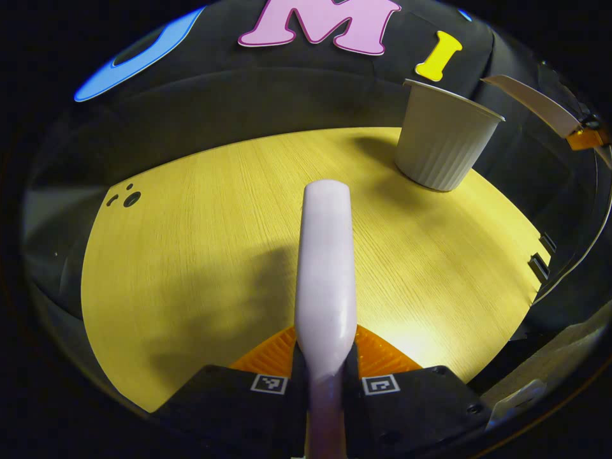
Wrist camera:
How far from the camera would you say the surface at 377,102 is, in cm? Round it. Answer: 50 centimeters
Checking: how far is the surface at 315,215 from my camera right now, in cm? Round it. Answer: 14 centimeters
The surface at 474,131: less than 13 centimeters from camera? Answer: no
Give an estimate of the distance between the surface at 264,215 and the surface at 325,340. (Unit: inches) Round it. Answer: 11 inches
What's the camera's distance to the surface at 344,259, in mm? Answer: 124 millimeters
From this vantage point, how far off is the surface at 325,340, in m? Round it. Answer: 0.10 meters
